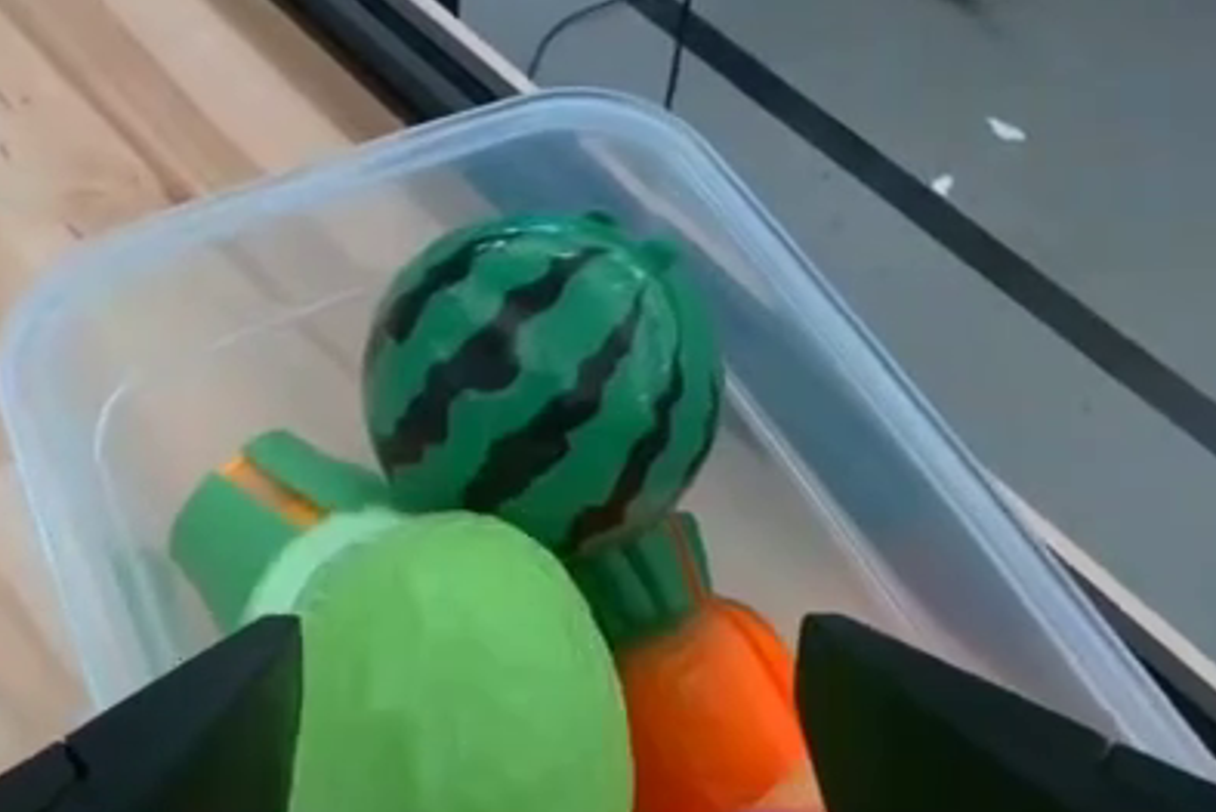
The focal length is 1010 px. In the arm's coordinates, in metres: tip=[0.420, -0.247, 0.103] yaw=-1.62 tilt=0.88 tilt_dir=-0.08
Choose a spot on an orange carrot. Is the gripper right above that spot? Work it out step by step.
Orange carrot: at (708, 705)
Going straight down, the gripper lands at: (547, 711)
Gap right in the picture ≈ 0.033 m
Gap up in the picture ≈ 0.016 m
Picture right, in the arm's axes = (cos(yaw), sin(yaw)) = (cos(-1.62), sin(-1.62)) = (-0.049, -0.999)
Picture up, in the arm's axes = (-sin(yaw), cos(yaw)) = (0.999, -0.049)
Move = gap right × picture right + gap up × picture up = 0.033 × (-0.049, -0.999) + 0.016 × (0.999, -0.049) = (0.014, -0.034) m
New position = tip + move = (0.420, -0.247) + (0.014, -0.034) = (0.434, -0.281) m
Length of the move = √(0.014² + (-0.034)²) = 0.037 m
Lined up (within 0.02 m)? 0.037 ≥ 0.02, so no
